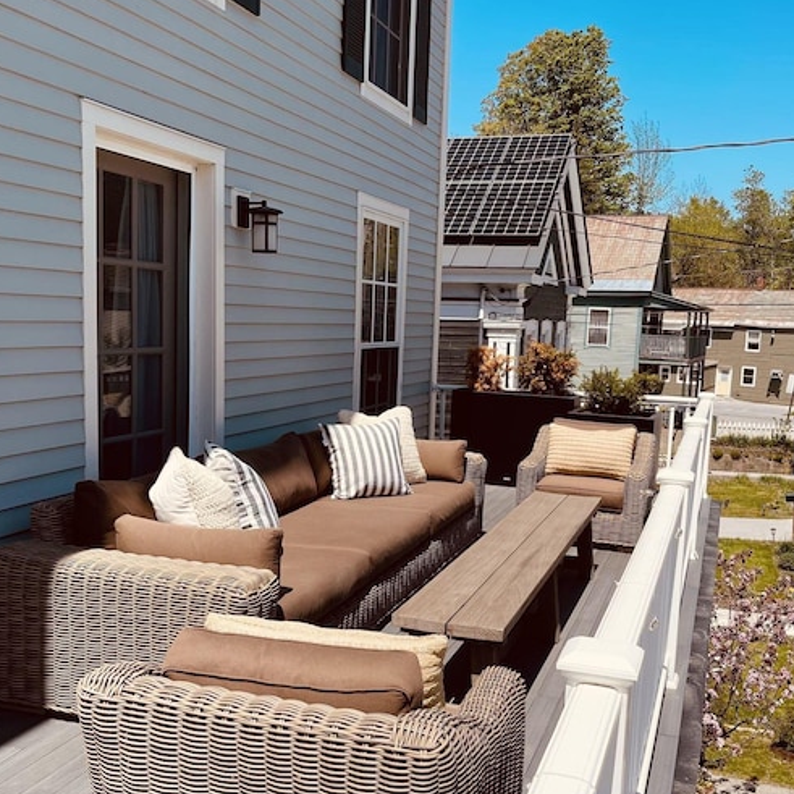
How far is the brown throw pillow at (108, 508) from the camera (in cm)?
349.8
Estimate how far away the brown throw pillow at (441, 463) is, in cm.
596.1
